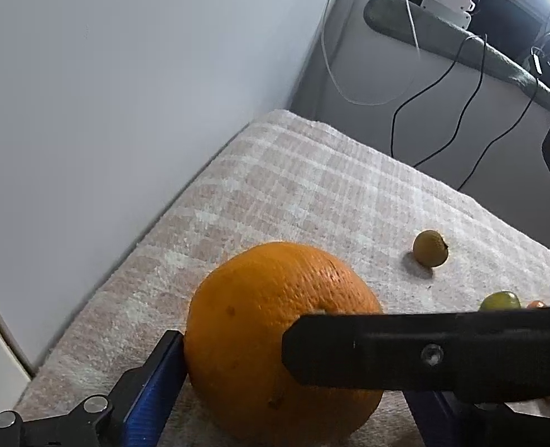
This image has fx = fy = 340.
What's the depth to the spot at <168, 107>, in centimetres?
about 16.8 cm

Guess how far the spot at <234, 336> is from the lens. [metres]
about 0.096 m

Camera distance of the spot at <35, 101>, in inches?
about 3.1 in

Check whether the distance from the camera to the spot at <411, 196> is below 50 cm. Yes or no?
yes

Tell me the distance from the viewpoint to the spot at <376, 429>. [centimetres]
about 12.7 cm

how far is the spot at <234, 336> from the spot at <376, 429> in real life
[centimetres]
about 8.7 cm

